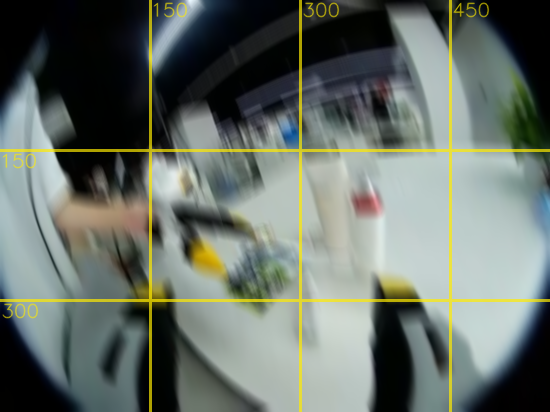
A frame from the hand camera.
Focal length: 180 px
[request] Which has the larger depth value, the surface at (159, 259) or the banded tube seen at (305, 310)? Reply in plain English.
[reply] The surface at (159, 259) is more distant.
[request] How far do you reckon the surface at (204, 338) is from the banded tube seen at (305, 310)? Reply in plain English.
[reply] Roughly 17.0 centimetres.
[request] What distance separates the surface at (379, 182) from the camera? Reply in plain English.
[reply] 53.6 centimetres from the camera.
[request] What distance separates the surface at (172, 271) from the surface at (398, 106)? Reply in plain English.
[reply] Approximately 629.7 centimetres.
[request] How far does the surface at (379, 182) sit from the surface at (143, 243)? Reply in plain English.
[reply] About 211.1 centimetres.
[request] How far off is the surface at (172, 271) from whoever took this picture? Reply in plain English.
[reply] Estimated at 42.5 centimetres.
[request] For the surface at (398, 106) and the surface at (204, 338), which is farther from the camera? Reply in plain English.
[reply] The surface at (398, 106) is deeper.
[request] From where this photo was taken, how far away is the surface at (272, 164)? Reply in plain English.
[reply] About 311.6 centimetres.
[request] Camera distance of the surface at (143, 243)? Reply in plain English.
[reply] The surface at (143, 243) sits about 156.6 centimetres away.
